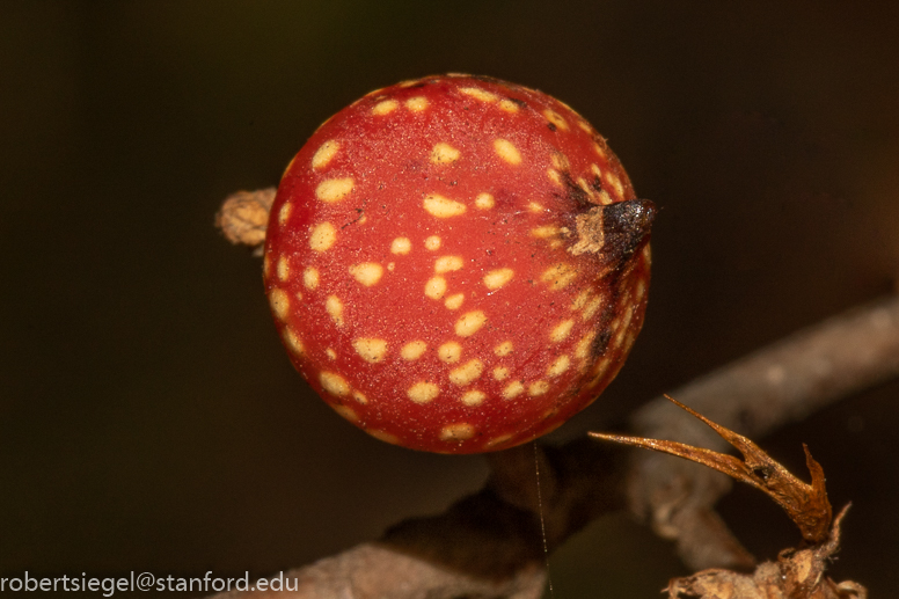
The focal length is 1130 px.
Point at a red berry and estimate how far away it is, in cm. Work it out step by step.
Pixel: (459, 263)
Opposite edges: (268, 239), (647, 284)
Apparent size = sqrt((647 - 268)**2 + (284 - 239)**2) = 382 px
Actual size ~ 1.0 cm
Distance from the camera = focal length * actual size / apparent size = 1130 * 1.0 / 382 = 3.0 cm
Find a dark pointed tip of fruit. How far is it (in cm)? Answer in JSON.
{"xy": [626, 226], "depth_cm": 2.9}
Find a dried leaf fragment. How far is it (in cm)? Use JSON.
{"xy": [754, 474], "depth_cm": 3.1}
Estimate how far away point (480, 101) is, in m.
0.031
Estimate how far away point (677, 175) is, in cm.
4.3
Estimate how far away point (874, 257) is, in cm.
4.6
